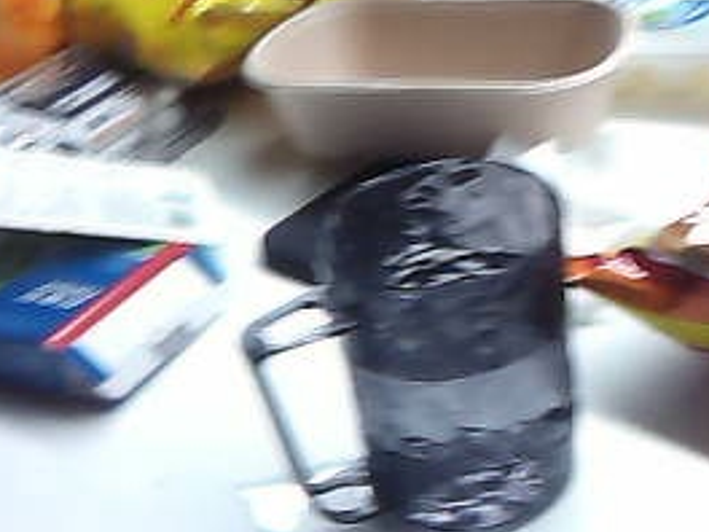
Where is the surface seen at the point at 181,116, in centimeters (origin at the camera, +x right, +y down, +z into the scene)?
(-9.1, -8.0, 67.3)

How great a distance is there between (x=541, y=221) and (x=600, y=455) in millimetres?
90

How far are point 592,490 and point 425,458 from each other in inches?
2.46

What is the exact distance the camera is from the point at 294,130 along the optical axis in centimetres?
59.5

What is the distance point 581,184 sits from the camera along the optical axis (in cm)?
51.5

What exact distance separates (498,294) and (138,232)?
0.226 m

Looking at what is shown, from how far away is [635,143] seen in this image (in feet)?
1.929

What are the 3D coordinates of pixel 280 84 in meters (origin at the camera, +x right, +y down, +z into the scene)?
(-0.034, -0.083, 0.570)

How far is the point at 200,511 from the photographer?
0.422m

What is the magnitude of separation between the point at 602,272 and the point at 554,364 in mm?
65

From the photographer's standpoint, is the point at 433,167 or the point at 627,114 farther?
the point at 627,114

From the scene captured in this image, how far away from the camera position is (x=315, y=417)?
17.83 inches

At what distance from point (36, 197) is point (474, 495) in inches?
9.82

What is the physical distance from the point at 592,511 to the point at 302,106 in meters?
0.265

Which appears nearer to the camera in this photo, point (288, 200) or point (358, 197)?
point (358, 197)

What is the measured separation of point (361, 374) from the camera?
361mm

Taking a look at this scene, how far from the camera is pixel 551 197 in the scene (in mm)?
366

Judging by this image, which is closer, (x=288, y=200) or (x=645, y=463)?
(x=645, y=463)

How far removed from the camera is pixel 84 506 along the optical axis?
1.430ft

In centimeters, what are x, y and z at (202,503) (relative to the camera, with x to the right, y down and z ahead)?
(-5.0, 7.9, 42.6)

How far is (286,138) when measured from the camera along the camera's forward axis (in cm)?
65.6
